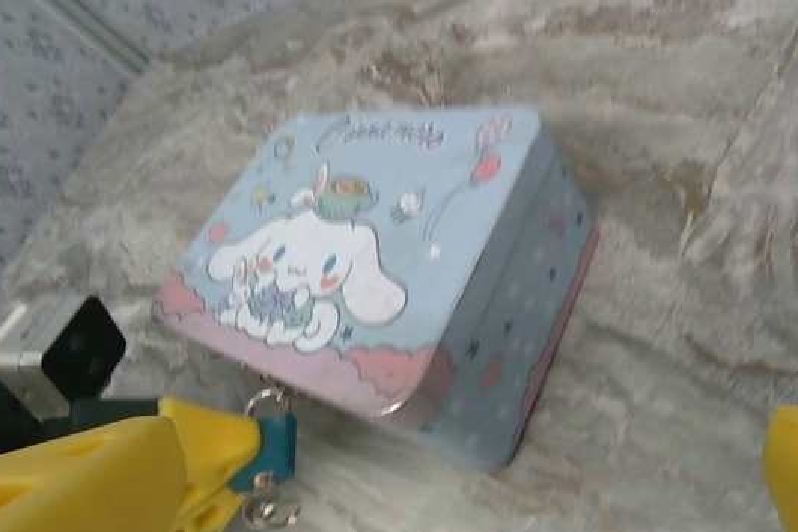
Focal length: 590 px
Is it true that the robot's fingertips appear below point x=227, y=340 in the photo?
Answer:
Yes.
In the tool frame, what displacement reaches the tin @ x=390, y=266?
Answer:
Measured from the fingertips in the gripper's own frame, the tin @ x=390, y=266 lies 30 millimeters left, 39 millimeters down and 119 millimeters forward.
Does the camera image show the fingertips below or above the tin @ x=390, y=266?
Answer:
In the camera image, the fingertips are below the tin @ x=390, y=266.
